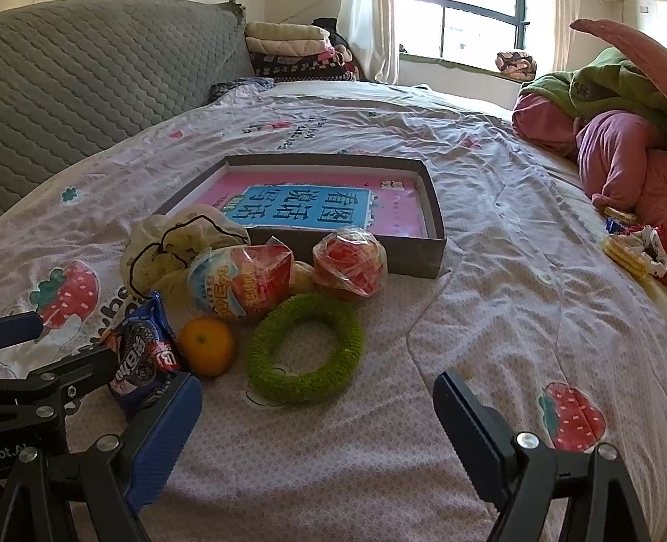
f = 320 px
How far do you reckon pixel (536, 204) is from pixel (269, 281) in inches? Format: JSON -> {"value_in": 17}
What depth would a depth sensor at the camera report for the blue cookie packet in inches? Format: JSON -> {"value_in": 6}
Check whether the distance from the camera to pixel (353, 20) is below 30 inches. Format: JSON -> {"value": false}
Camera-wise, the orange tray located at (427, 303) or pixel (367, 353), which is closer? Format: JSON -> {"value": null}
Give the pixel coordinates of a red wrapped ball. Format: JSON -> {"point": [349, 263]}
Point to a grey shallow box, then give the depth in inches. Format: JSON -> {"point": [419, 258], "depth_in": 10}
